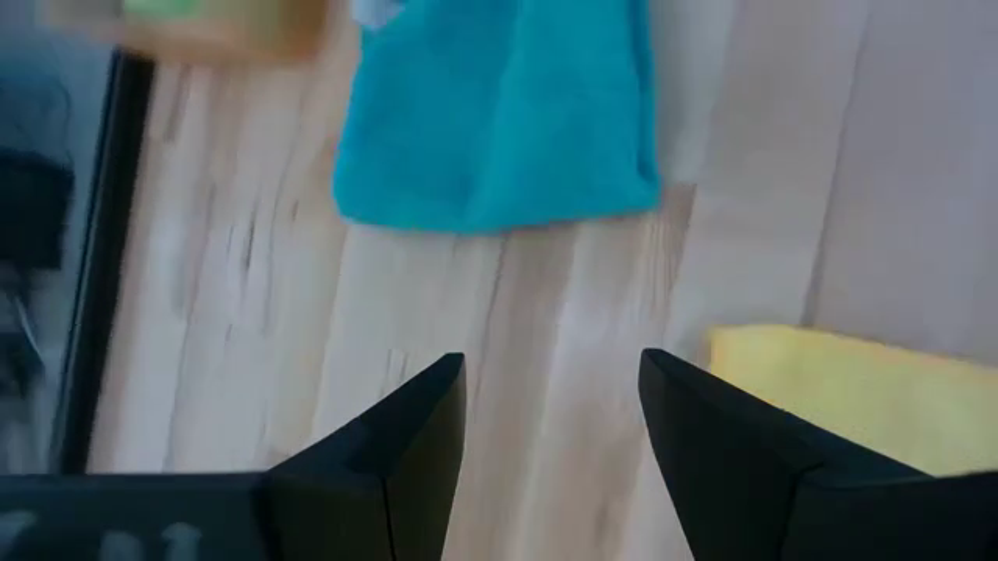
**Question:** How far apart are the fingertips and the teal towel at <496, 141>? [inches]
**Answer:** 5 in

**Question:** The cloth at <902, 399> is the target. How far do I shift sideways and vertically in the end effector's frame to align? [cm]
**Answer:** 12 cm to the right, 3 cm down

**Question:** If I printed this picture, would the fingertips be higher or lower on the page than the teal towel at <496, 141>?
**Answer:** lower

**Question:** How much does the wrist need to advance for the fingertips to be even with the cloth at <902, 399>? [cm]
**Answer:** 4 cm

